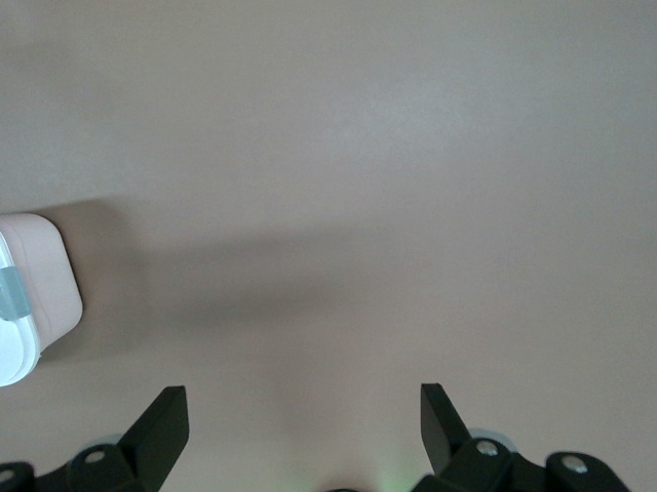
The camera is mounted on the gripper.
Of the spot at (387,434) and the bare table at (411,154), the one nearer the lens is the bare table at (411,154).
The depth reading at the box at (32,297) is 516 mm.
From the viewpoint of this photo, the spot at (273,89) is 567 mm away.
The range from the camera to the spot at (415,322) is 626 mm.
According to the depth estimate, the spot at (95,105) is 585 mm from the camera.
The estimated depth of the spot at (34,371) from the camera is 680 mm.
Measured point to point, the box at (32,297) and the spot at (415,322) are 538 mm apart.
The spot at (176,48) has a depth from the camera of 563 mm.
